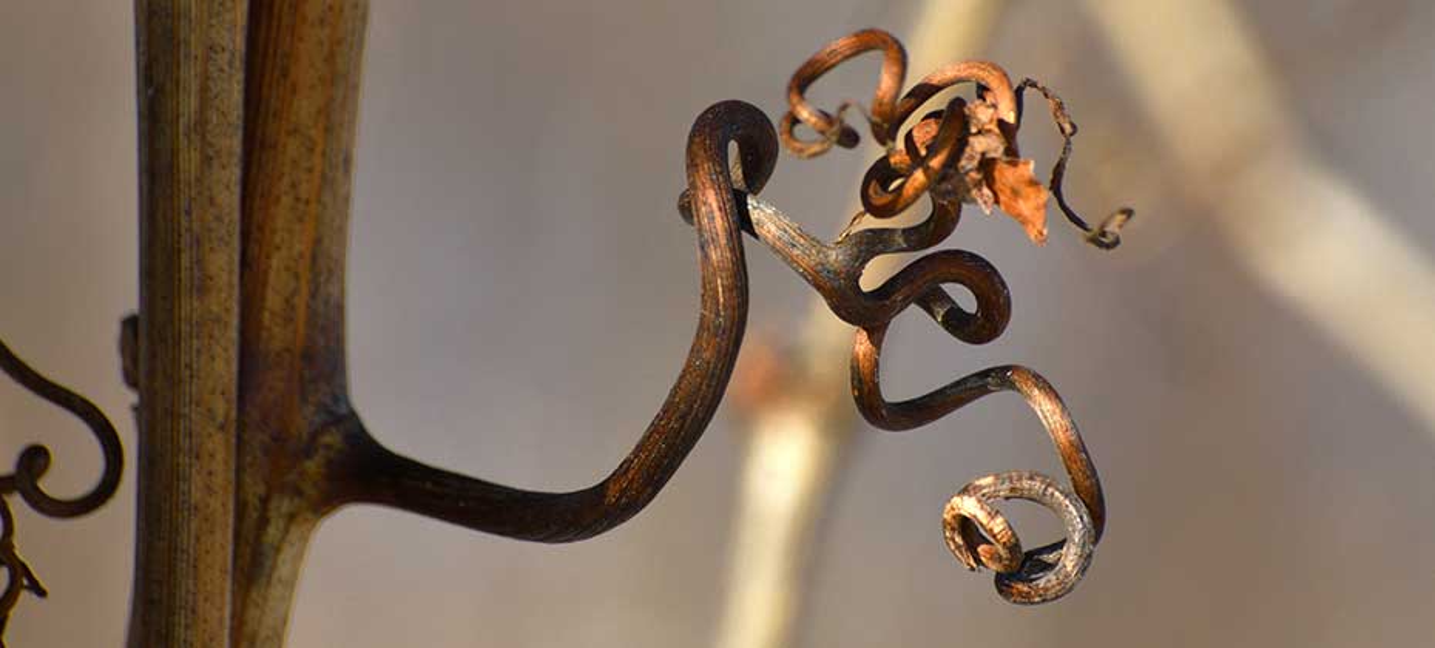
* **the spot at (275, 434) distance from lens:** 10.8 centimeters
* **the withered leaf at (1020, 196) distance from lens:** 9.2 centimeters
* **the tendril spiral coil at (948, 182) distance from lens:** 9.4 centimeters
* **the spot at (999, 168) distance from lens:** 9.2 centimeters
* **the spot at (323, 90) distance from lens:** 10.7 centimeters
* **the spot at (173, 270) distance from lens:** 10.5 centimeters
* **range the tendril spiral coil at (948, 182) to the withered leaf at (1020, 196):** 0.4 centimeters
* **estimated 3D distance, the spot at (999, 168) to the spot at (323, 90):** 3.4 centimeters
